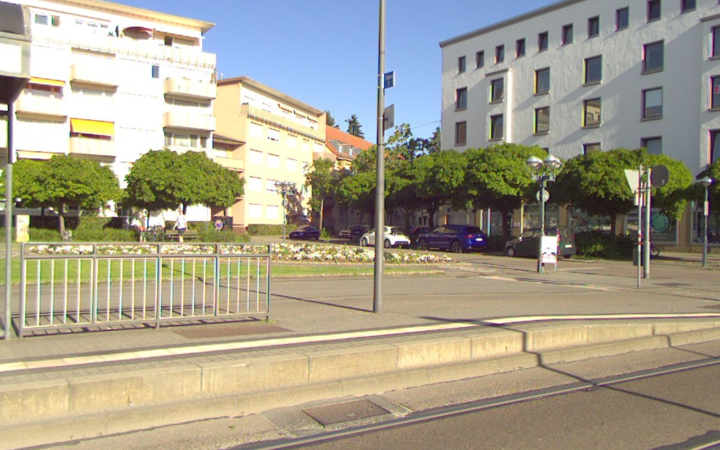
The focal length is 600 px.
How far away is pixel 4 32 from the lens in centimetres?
441

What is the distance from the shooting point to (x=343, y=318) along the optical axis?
23.4 feet

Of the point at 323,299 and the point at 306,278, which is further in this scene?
the point at 306,278

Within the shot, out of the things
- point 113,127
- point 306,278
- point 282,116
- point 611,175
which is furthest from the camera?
point 282,116

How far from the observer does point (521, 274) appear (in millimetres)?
18087

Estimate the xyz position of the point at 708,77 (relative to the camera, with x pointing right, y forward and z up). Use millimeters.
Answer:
(21369, 39859, 8778)

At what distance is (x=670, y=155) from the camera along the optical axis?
3408 cm

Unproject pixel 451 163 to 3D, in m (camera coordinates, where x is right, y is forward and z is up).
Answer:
(5.60, 38.29, 3.64)

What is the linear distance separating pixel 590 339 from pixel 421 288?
16.6 feet

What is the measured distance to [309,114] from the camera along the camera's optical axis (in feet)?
260

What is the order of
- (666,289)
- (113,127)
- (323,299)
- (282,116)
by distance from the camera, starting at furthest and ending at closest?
(282,116), (113,127), (666,289), (323,299)

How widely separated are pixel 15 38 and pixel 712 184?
31.1 m

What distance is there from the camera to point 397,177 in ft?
144

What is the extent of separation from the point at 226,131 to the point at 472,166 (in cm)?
3324

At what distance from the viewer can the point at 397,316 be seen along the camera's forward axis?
24.3ft

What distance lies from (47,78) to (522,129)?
37.6 m

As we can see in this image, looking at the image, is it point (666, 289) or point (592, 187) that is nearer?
point (666, 289)

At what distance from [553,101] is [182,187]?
29.5m

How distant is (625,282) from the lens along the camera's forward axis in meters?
16.8

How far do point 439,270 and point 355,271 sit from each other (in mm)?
3094

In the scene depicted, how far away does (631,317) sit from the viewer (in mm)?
8451

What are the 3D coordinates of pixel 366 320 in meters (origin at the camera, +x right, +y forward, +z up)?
(0.06, 7.30, -1.10)

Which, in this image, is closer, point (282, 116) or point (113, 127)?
point (113, 127)
